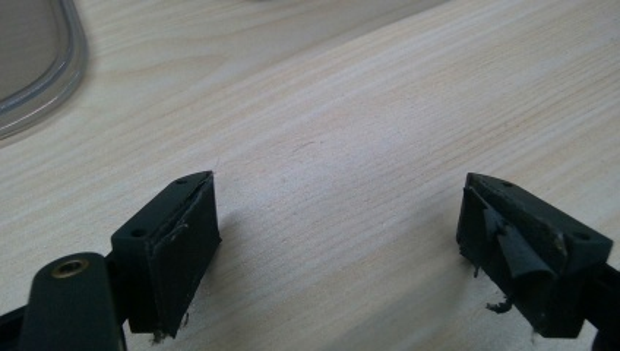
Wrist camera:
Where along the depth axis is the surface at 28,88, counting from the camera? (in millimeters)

120

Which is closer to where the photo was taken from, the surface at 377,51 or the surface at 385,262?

surface at 385,262

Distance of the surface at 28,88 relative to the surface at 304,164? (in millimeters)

109

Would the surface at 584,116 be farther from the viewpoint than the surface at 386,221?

yep

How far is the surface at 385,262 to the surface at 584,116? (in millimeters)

103

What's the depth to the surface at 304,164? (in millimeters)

115

